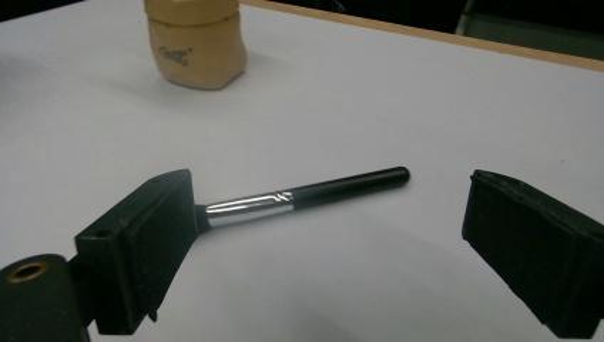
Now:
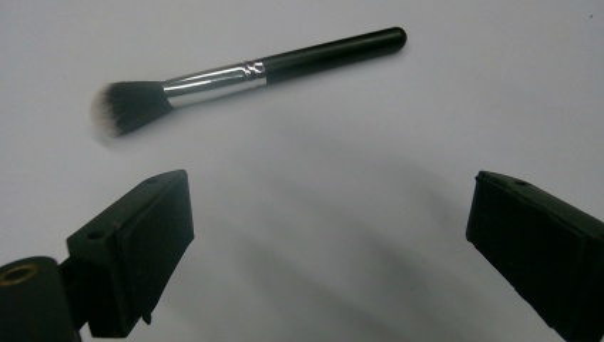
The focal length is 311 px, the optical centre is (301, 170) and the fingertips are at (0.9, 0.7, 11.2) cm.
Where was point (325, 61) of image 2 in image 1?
[343, 193]
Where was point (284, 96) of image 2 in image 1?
[307, 220]
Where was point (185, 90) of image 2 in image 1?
[224, 213]
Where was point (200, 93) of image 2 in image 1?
[236, 215]
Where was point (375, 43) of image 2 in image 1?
[384, 178]
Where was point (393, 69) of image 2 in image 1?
[401, 199]
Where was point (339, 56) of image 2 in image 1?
[355, 188]
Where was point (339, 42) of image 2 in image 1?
[354, 177]
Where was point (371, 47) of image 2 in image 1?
[380, 182]
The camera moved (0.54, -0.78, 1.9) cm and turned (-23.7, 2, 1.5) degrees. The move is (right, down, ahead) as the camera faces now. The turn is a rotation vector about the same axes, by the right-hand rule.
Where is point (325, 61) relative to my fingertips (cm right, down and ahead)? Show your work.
In image 1: (343, 193)
Lens distortion: small
Corrected for the turn = (343, 193) rotated by (23.7, -2, -1.5) degrees = (333, 59)
Shift in x = 333 - 325 = 8 px, too small to triangulate
Estimated depth ≈ 14.8 cm
Right of the camera = (x - centre x) × depth / focal length = (325 - 301) × 14.8 / 311 = 1.1 cm
Down from the camera = (y - centre y) × depth / focal length = (61 - 170) × 14.8 / 311 = -5.2 cm
From the fingertips = (right, down, depth) - fingertips = (1.1, -5.2, 14.8) - (0.9, 0.7, 11.2) = (0.2, -5.9, 3.6) cm
Between the fingers? no
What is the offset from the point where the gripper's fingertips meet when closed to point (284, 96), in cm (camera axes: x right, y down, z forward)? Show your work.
In image 1: (307, 220)
Lens distortion: small, but the parallax is too slight for a reliable depth
Estimated depth ≈ 15.2 cm
Right of the camera = (x - centre x) × depth / focal length = (284 - 301) × 15.2 / 311 = -0.8 cm
Down from the camera = (y - centre y) × depth / focal length = (96 - 170) × 15.2 / 311 = -3.6 cm
From the fingertips = (right, down, depth) - fingertips = (-0.8, -3.6, 15.2) - (0.9, 0.7, 11.2) = (-1.7, -4.3, 4.0) cm
Between the fingers? no
